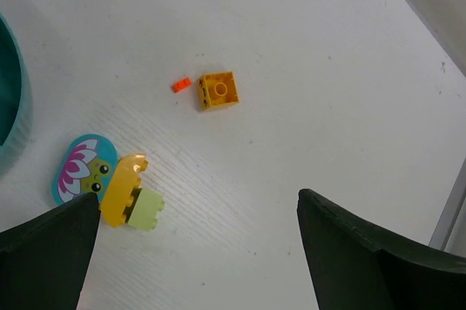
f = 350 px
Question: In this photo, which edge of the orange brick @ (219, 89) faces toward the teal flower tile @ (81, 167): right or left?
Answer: left

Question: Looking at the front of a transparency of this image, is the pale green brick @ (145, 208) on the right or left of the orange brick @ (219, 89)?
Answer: left

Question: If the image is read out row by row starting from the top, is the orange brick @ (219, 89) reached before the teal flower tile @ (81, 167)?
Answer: yes

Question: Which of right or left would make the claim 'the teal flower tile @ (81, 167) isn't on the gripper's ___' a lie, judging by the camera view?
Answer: left

